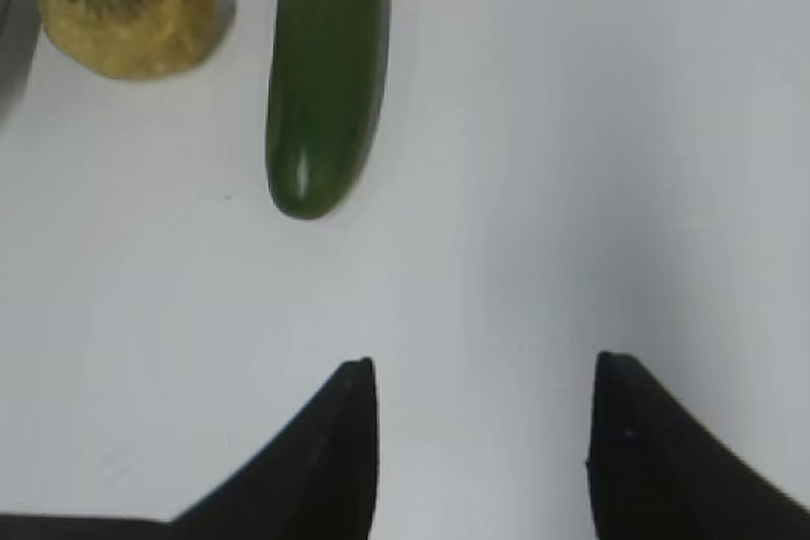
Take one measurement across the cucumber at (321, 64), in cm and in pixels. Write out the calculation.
Actual size ~ 5.1 cm
Opposite edges: (273, 60), (385, 71)
Apparent size = sqrt((385 - 273)**2 + (71 - 60)**2) = 113 px
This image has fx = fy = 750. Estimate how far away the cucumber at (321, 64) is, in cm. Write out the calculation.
Depth = focal length * actual size / apparent size = 750 * 5.1 / 113 = 33.8 cm
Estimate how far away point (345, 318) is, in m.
0.34
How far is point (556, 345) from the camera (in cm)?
33.3
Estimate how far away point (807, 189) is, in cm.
34.7
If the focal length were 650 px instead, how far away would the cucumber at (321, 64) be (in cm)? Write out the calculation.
Depth = focal length * actual size / apparent size = 650 * 5.1 / 113 = 29.3 cm
